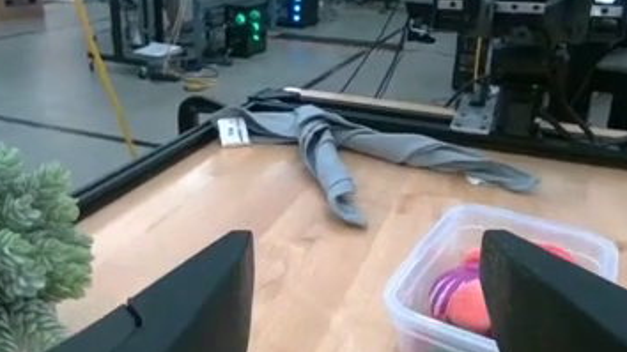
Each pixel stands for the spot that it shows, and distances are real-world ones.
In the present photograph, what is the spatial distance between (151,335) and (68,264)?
258 millimetres

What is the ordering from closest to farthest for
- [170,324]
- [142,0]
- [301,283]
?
[170,324]
[301,283]
[142,0]

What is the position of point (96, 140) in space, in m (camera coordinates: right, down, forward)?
(-1.125, -0.185, 2.980)

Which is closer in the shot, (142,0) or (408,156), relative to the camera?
(408,156)

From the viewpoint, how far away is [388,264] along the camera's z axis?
46.4 centimetres

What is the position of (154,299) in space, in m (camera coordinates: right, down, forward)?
(-0.021, 0.016, 0.076)

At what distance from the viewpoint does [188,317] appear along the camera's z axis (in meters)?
0.071

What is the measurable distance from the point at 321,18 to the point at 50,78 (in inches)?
90.89

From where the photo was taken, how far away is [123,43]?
14.306ft

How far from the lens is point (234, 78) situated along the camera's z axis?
12.564ft

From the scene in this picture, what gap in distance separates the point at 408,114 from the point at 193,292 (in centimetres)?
76.0

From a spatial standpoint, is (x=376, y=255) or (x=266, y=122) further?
(x=266, y=122)

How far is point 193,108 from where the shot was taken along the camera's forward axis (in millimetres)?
791

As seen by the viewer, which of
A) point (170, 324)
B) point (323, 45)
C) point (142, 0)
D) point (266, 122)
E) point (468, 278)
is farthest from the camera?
point (323, 45)

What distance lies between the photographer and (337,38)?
470.7 cm

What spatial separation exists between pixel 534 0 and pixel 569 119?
257mm

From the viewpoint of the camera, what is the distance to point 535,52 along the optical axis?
2.222ft

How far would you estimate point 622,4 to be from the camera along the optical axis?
1.711 feet

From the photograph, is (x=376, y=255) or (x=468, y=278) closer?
(x=468, y=278)

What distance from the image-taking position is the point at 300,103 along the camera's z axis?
33.98 inches

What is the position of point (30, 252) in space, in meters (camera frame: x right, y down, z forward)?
(-0.134, 0.036, 0.274)

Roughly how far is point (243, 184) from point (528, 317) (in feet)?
1.713

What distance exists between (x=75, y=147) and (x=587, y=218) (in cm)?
276.8
